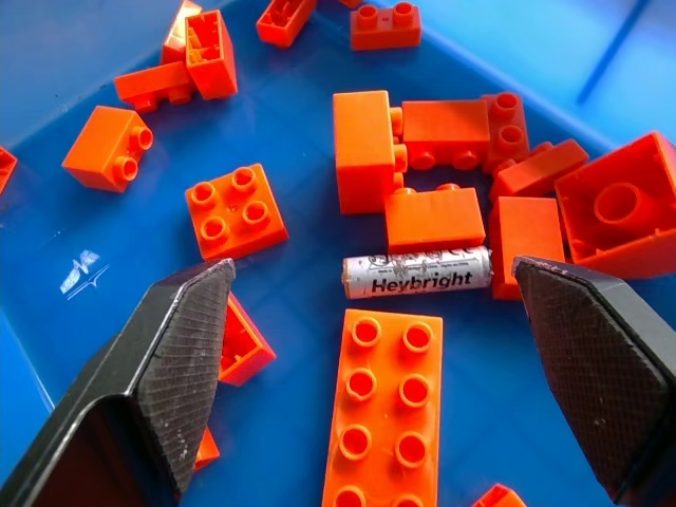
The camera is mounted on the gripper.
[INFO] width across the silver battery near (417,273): 13mm.
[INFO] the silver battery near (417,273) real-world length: 49mm.
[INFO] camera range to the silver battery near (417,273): 138mm.
